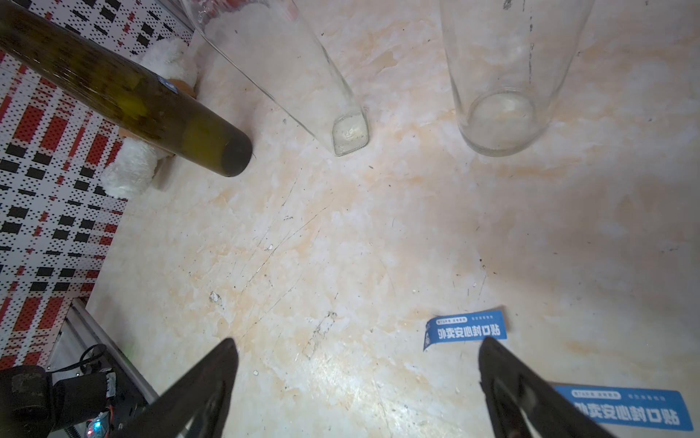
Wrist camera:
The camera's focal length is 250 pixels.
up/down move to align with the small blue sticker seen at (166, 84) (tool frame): 8.8 centimetres up
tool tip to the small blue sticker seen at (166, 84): 37.1 centimetres
